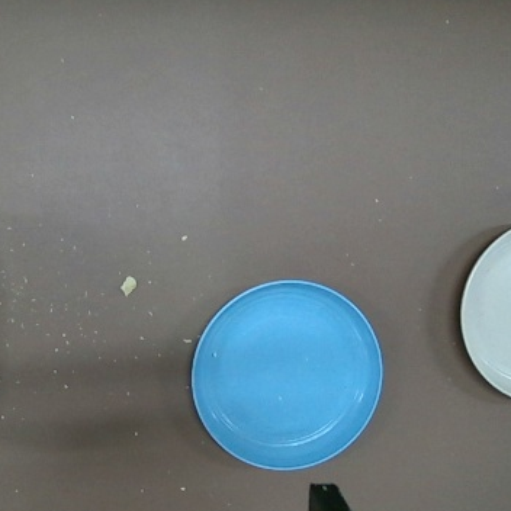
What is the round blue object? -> A plate
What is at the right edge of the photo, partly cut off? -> A white plate
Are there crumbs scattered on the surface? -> Yes, there are.
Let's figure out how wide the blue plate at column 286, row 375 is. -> 7.8 inches
